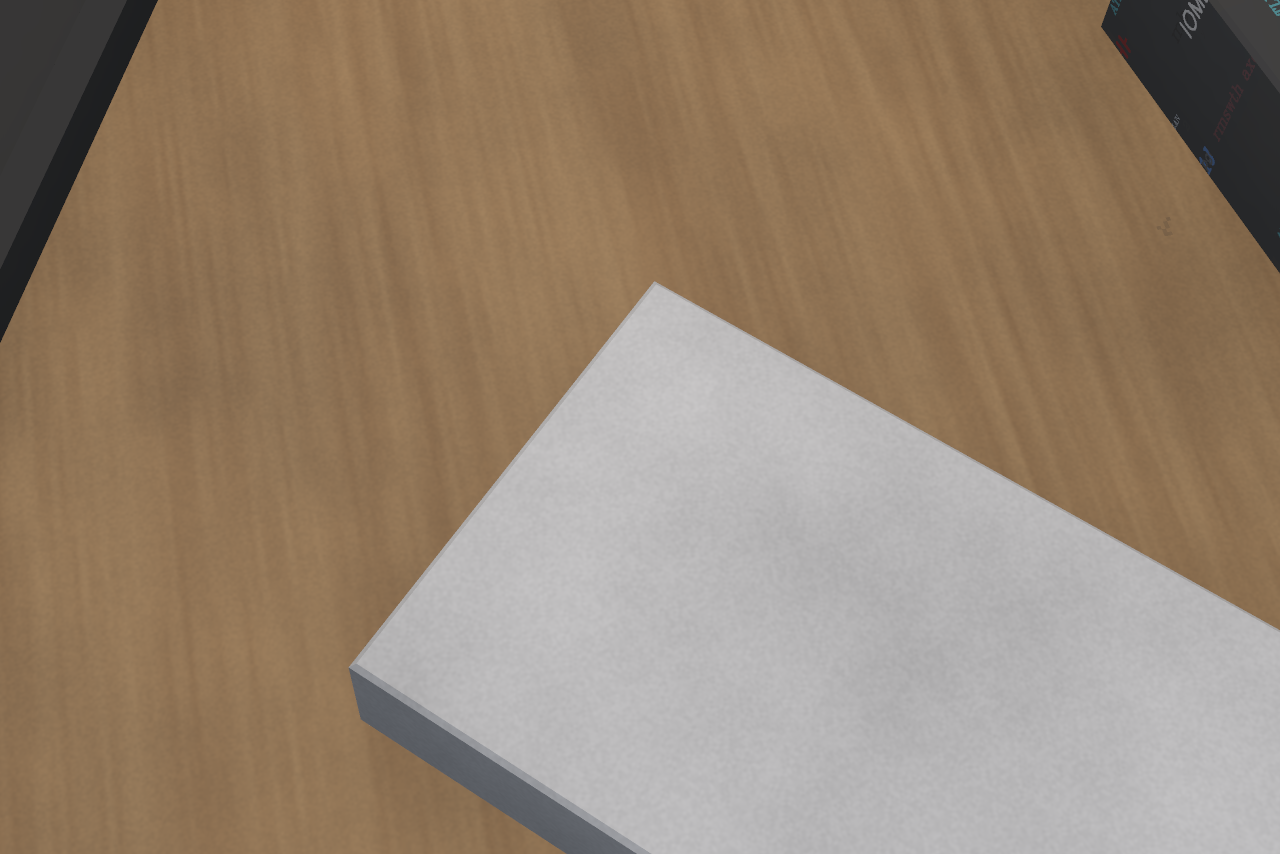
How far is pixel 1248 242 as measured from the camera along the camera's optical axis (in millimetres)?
323

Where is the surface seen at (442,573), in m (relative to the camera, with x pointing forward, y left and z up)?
(0.263, 0.027, -0.020)

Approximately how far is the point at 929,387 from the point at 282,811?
0.393ft

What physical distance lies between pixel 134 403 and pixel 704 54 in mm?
117

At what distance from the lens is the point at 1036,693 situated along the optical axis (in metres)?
0.258

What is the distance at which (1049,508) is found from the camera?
10.72 inches

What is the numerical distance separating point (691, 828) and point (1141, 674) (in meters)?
0.065

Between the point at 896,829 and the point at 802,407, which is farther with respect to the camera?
the point at 802,407

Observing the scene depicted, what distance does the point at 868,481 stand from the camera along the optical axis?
0.273 meters

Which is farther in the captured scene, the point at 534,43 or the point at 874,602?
the point at 534,43

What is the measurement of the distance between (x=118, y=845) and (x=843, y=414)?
4.66 inches

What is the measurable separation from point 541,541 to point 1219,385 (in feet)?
0.384

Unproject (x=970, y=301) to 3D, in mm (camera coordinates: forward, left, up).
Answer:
(314, -54, 21)

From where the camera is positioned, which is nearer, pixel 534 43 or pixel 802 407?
pixel 802 407

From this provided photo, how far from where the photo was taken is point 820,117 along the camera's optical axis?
1.091 feet

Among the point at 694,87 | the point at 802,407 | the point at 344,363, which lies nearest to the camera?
the point at 802,407

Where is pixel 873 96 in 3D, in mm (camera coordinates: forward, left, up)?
(335, -41, 58)

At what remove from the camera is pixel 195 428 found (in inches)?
11.68

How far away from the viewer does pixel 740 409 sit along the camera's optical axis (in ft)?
0.913

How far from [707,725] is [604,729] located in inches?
0.54

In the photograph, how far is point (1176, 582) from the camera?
26.7cm

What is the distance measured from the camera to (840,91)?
336 millimetres

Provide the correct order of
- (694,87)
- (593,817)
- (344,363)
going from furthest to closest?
(694,87) → (344,363) → (593,817)
